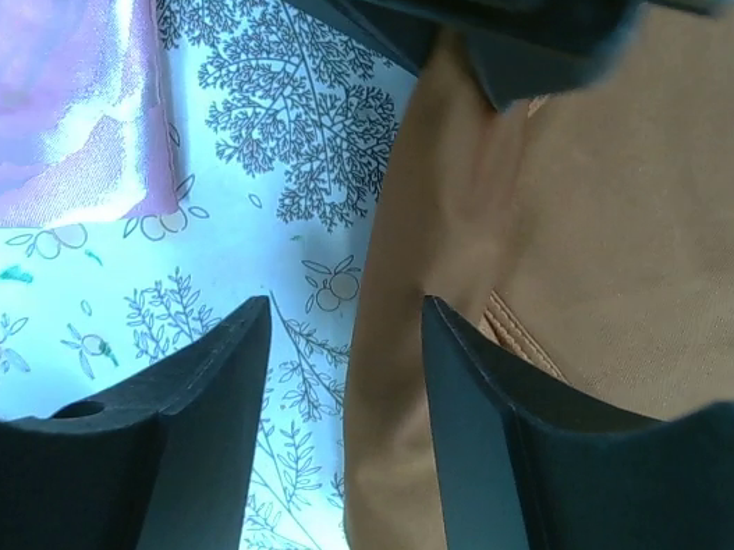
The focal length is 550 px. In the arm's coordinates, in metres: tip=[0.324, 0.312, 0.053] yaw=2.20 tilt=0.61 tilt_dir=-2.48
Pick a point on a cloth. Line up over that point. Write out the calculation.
Cloth: pixel (35, 124)
Spot straight below the gripper: (349, 267)
Gap right in the picture ≈ -0.091 m
Gap up in the picture ≈ 0.048 m
Picture right, in the arm's axes = (cos(yaw), sin(yaw)) = (cos(2.20), sin(2.20)) = (-0.589, 0.808)
Picture up, in the arm's axes = (-sin(yaw), cos(yaw)) = (-0.808, -0.589)
Move = gap right × picture right + gap up × picture up = -0.091 × (-0.589, 0.808) + 0.048 × (-0.808, -0.589) = (0.015, -0.102) m
Target = tip + move = (0.324, 0.312) + (0.015, -0.102) = (0.339, 0.210) m
Length of the move = √(0.015² + (-0.102)²) = 0.103 m
Lined up already (within 0.02 m)? 0.103 ≥ 0.02, so no
